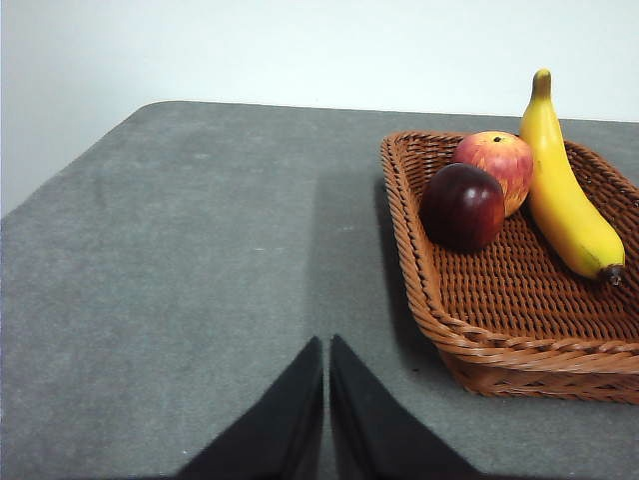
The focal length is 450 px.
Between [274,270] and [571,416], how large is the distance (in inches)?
8.27

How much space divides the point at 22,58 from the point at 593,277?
0.762 meters

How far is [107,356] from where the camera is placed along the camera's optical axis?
0.870 ft

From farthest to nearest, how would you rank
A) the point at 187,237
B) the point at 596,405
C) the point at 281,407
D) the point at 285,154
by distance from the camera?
the point at 285,154 > the point at 187,237 > the point at 596,405 > the point at 281,407

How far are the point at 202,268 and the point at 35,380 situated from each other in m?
0.126

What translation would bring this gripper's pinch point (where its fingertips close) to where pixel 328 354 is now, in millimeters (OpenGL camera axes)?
(0, -39, -152)

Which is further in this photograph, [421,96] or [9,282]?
[421,96]

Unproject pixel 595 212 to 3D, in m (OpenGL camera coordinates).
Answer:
(0.201, 0.021, -0.342)

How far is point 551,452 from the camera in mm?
228

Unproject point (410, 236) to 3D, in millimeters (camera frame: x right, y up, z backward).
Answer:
(51, 2, -274)

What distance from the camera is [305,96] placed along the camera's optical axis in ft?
2.236

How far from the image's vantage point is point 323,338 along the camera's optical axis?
28.5cm

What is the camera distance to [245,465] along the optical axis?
0.069 metres

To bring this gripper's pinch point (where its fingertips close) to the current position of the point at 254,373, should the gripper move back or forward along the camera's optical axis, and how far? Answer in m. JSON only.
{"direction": "forward", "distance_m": 0.136}

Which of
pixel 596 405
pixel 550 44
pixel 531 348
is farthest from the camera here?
pixel 550 44

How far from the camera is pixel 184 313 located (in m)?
0.298

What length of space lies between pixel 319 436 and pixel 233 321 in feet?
0.631

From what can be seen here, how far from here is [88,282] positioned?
32.1 cm

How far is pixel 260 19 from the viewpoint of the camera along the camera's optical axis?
62.6 cm

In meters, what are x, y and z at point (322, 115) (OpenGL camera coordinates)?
(-0.006, 0.185, -0.669)

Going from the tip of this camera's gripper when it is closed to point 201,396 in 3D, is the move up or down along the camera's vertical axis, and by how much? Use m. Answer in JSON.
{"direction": "down", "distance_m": 0.054}

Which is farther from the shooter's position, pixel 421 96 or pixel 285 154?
pixel 421 96

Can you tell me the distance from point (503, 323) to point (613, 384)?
0.071m

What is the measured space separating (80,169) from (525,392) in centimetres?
45.5

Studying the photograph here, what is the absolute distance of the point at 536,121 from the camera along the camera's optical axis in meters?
0.394

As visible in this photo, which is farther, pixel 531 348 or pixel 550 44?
pixel 550 44

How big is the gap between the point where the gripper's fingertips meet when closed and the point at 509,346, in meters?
0.116
